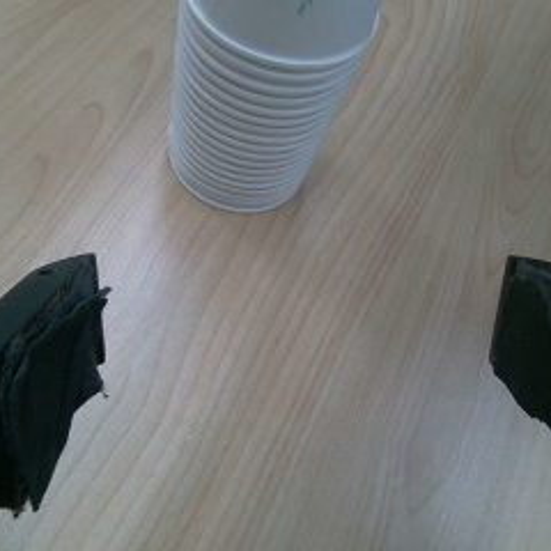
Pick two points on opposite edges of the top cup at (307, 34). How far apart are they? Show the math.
Actual size ≈ 5.4 cm
Endpoints: (216, 34), (373, 34)
Size in pixels = 373 - 216 = 157 px
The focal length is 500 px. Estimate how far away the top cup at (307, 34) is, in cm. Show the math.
Distance from the camera = focal length * actual size / size in pixels = 500 * 5.4 / 157 = 17.2 cm
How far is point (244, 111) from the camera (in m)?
0.186
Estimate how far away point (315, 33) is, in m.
0.157
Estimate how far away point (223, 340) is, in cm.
21.9
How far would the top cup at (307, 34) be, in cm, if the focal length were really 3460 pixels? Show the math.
Distance from the camera = focal length * actual size / size in pixels = 3460 * 5.4 / 157 = 119.0 cm
